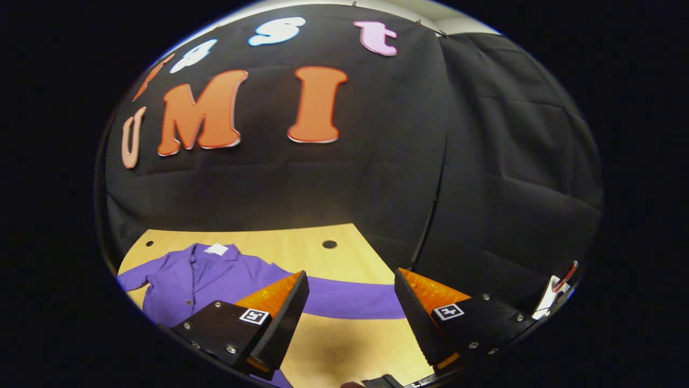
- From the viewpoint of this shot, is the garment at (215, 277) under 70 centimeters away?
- yes
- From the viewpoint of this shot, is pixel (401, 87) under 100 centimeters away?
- yes
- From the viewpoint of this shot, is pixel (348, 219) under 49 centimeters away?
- no
